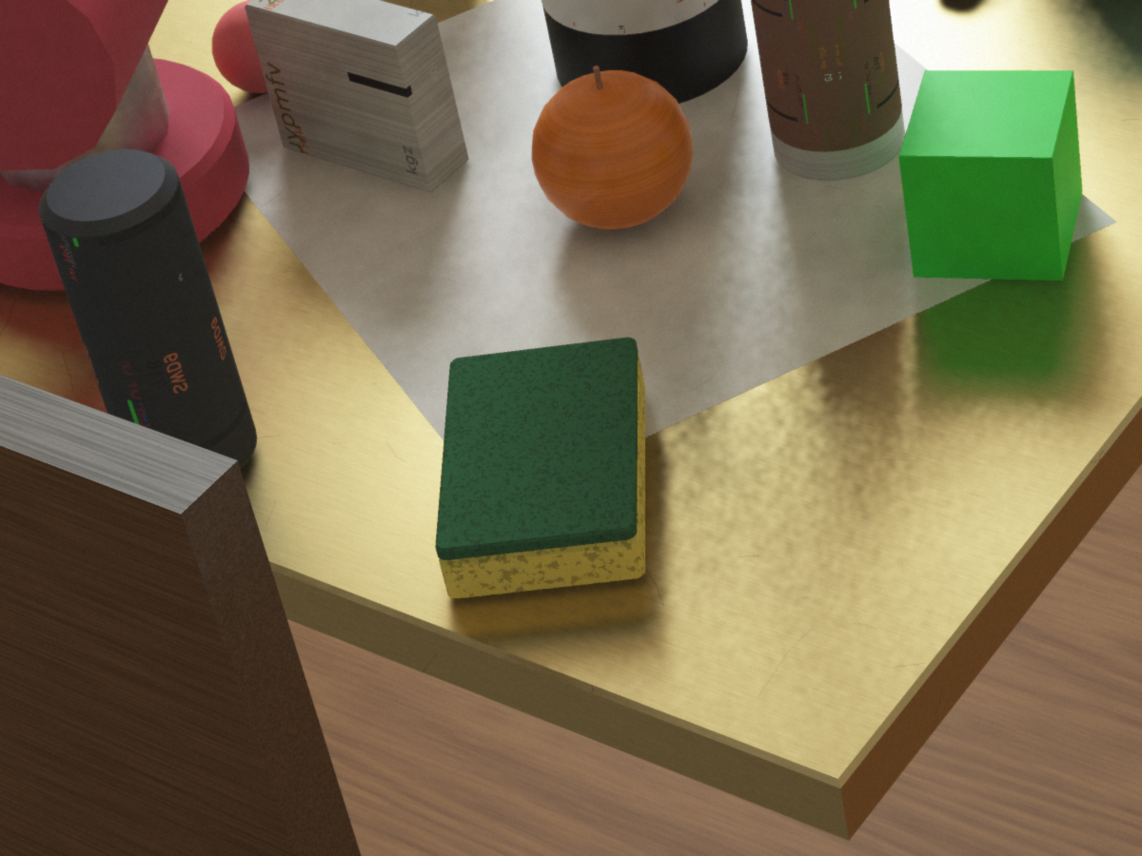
Need depth of the cube at 992,174 from the camera.
(A) 34.3 centimeters (B) 218.4 centimeters (C) 63.6 centimeters (D) 117.8 centimeters
(D) 117.8 centimeters
distance the can at 147,301 and the point at 212,770
(A) 40.5 centimeters (B) 67.9 centimeters (C) 24.2 centimeters (D) 113.8 centimeters
(A) 40.5 centimeters
Compute the depth of the box at 361,87 in camera coordinates.
(A) 258.5 centimeters (B) 183.9 centimeters (C) 363.5 centimeters (D) 130.8 centimeters
(D) 130.8 centimeters
Give me the depth of the can at 147,301.
(A) 72.2 centimeters (B) 29.5 centimeters (C) 46.1 centimeters (D) 112.9 centimeters
(D) 112.9 centimeters
If I'm looking through this camera, how far away is the sponge at 543,469?
(A) 112.7 centimeters (B) 210.0 centimeters
(A) 112.7 centimeters
Where along the depth axis is the point at 454,821, counting from the camera?
(A) 436.7 centimeters (B) 214.6 centimeters
(B) 214.6 centimeters
Would the point at 492,570 be farther from the viewpoint than the point at 212,770?
(A) No (B) Yes
(B) Yes
Tell which is farther away: the point at 226,127 or the point at 886,526.
(A) the point at 886,526 (B) the point at 226,127
(B) the point at 226,127
